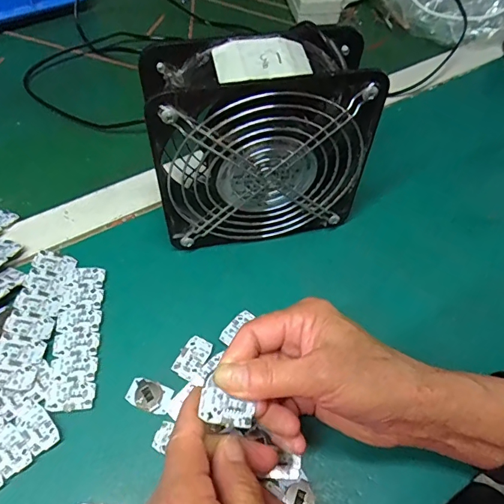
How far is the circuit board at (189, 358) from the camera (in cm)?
30.7
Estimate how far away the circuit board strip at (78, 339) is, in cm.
31.5
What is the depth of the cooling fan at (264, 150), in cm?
32.2
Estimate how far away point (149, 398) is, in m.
0.29
